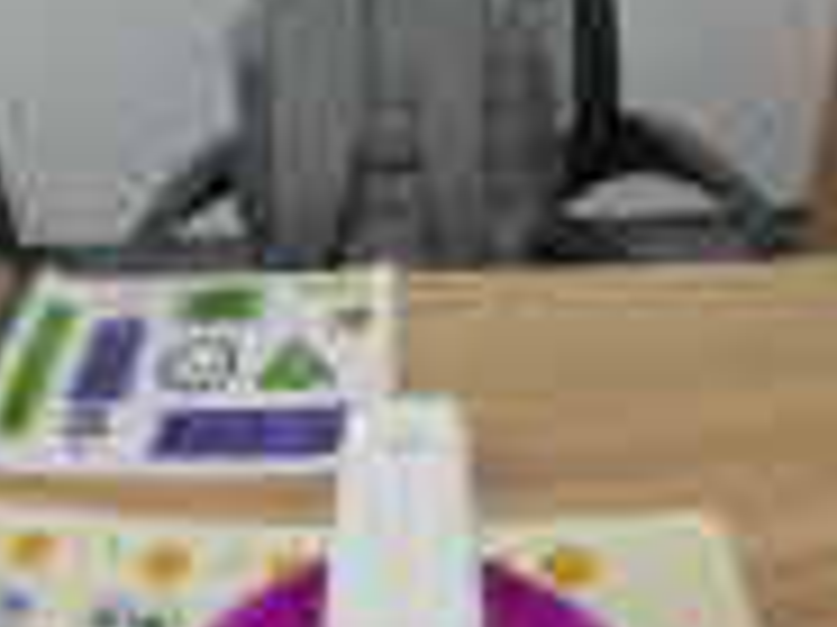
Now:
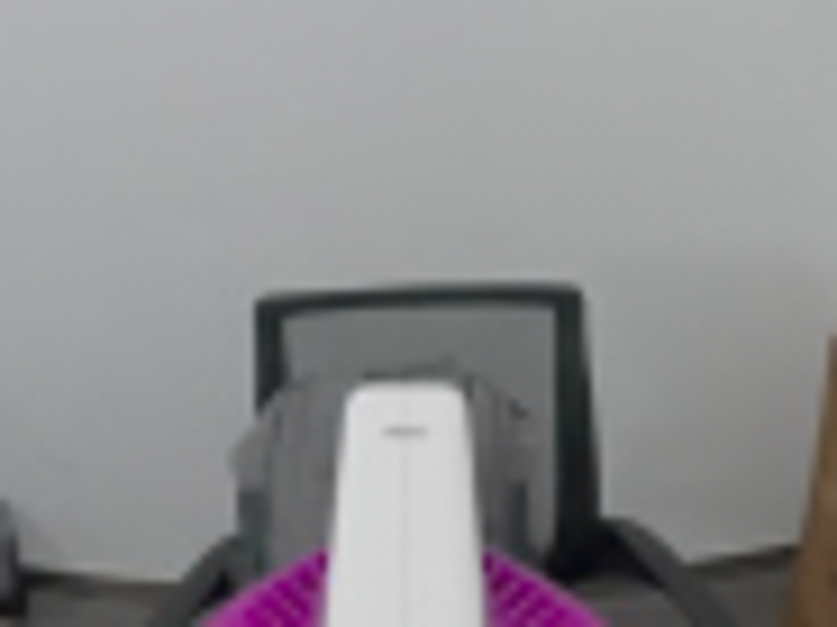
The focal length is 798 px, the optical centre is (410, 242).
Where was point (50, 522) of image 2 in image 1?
[36, 198]
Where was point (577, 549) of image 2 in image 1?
[597, 139]
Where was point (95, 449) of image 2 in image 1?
[74, 99]
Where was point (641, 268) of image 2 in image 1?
out of view
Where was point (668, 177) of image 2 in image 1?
out of view
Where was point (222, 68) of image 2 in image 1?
out of view
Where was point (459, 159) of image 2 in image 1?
out of view
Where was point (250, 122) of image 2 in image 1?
out of view
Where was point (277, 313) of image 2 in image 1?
out of view
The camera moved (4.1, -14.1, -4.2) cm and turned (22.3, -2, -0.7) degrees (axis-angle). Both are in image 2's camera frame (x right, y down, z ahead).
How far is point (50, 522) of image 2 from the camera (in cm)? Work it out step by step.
In image 1: (36, 198)
Lens distortion: too large to triangulate
Estimated depth ≈ 158.6 cm
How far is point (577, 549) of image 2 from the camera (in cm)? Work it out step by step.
In image 1: (597, 139)
Lens distortion: too large to triangulate
Estimated depth ≈ 91.7 cm
